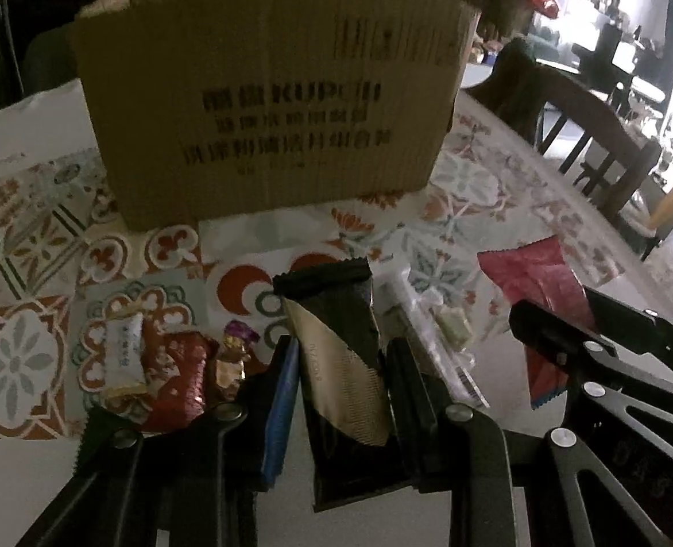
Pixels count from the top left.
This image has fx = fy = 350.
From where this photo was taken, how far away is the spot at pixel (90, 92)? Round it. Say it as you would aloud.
thirteen centimetres

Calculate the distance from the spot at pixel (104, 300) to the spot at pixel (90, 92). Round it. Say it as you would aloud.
twelve centimetres

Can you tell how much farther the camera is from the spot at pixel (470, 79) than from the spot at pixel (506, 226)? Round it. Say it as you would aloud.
one hundred sixty-three centimetres

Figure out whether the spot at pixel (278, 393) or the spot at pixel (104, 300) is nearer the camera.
the spot at pixel (278, 393)

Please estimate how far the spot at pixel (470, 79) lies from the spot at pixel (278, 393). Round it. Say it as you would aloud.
two hundred thirty-six centimetres

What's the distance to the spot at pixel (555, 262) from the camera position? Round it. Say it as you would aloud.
fifteen centimetres

